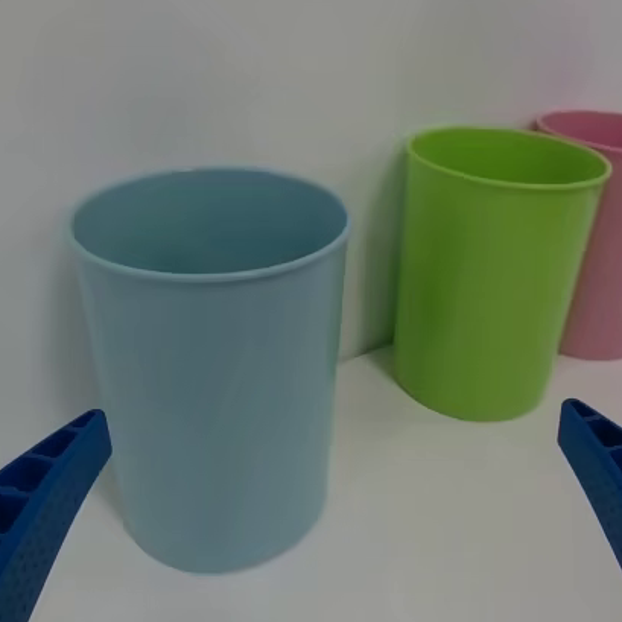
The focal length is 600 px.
real length of the light blue bin near column 216, row 333?
[A] 13 centimetres [B] 55 centimetres [C] 27 centimetres [D] 116 centimetres
Answer: C
How long is the lime green bin near column 493, row 248 please?
[A] 27 centimetres [B] 14 centimetres
Answer: A
Hey, how wide's the lime green bin near column 493, row 248?
[A] 8 centimetres [B] 14 centimetres [C] 3 centimetres [D] 5 centimetres
Answer: B
What's the light blue bin near column 216, row 333's width?
[A] 14 centimetres [B] 30 centimetres [C] 64 centimetres [D] 135 centimetres
Answer: A
